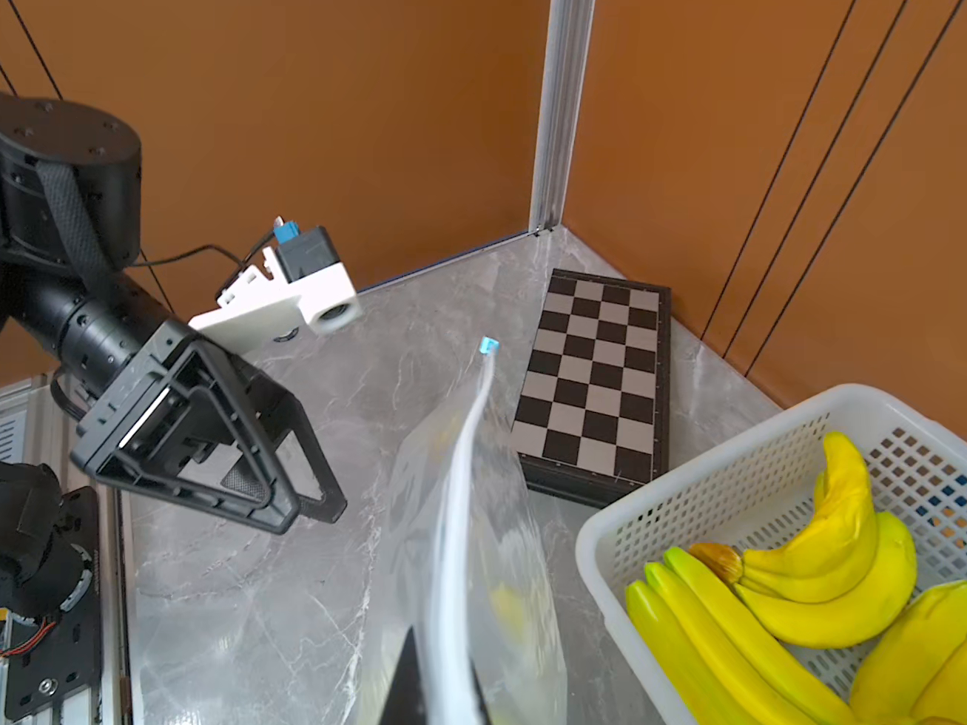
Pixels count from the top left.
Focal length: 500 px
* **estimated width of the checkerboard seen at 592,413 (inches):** 6.2
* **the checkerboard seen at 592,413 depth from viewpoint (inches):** 21.5
